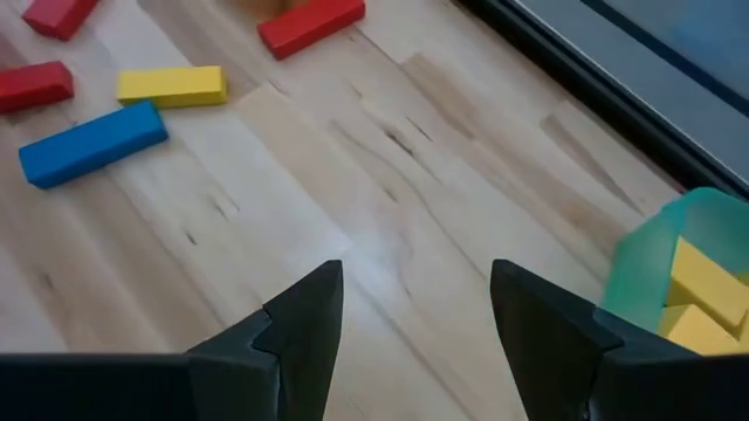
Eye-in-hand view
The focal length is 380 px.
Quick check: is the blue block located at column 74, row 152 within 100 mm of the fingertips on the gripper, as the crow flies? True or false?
False
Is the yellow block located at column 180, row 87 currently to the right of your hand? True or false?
False
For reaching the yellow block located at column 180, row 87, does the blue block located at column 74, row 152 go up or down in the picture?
Up
